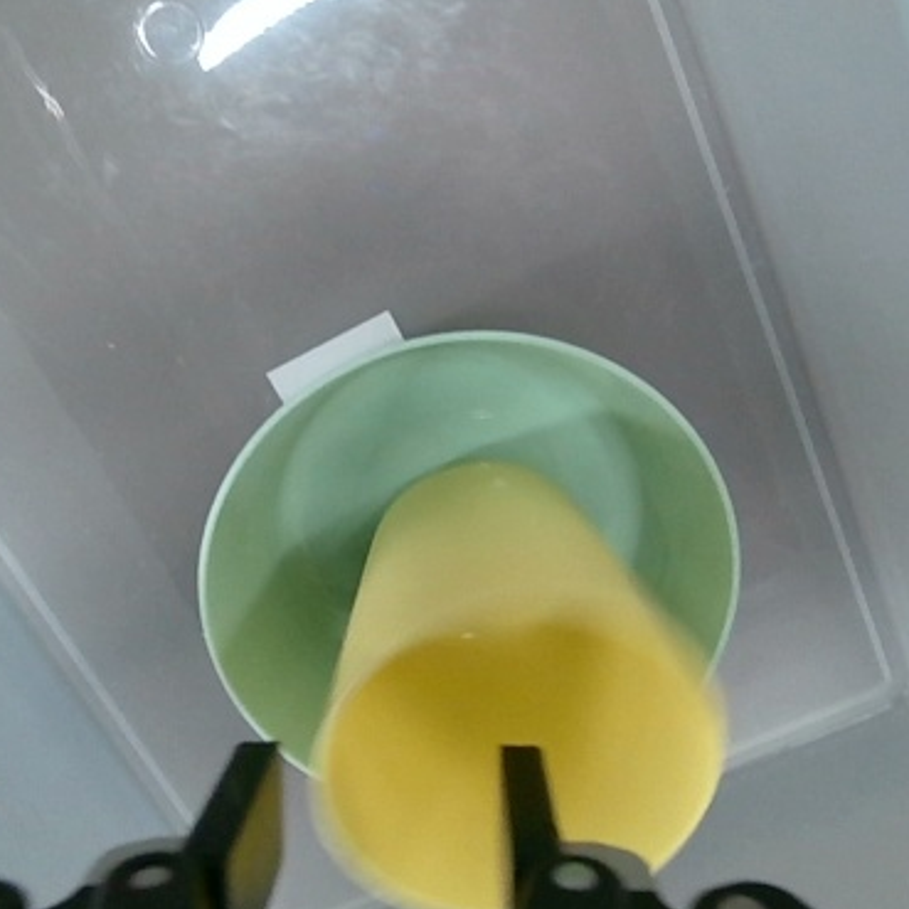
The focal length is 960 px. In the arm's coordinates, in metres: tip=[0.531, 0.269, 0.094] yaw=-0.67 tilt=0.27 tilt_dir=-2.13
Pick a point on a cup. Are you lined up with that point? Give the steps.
Cup: pixel (516, 673)
Spot straight below the gripper: (397, 530)
Error right in the image ≈ 0.030 m
Error up in the image ≈ -0.028 m
Image right, in the arm's axes = (cos(yaw), sin(yaw)) = (cos(-0.67), sin(-0.67)) = (0.784, -0.621)
Image up, in the arm's axes = (-sin(yaw), cos(yaw)) = (0.621, 0.784)
Move = error right * image right + error up * image up = 0.030 * (0.784, -0.621) + (-0.028) * (0.621, 0.784) = (0.006, -0.041) m
New position = tip + move = (0.531, 0.269) + (0.006, -0.041) = (0.537, 0.228) m
Distance to move = sqrt(0.006^2 + (-0.041)^2) = 0.041 m
Lined up (within 0.02 m)? 0.041 >= 0.02, so no
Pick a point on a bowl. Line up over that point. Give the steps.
Bowl: pixel (319, 550)
Spot straight below the gripper: (397, 530)
Error right in the image ≈ -0.021 m
Error up in the image ≈ -0.005 m
Image right, in the arm's axes = (cos(yaw), sin(yaw)) = (cos(-0.67), sin(-0.67)) = (0.784, -0.621)
Image up, in the arm's axes = (-sin(yaw), cos(yaw)) = (0.621, 0.784)
Move = error right * image right + error up * image up = -0.021 * (0.784, -0.621) + (-0.005) * (0.621, 0.784) = (-0.020, 0.009) m
New position = tip + move = (0.531, 0.269) + (-0.020, 0.009) = (0.511, 0.278) m
Distance to move = sqrt((-0.020)^2 + 0.009^2) = 0.022 m
Lined up before moving (within 0.02 m)? 0.022 >= 0.02, so no
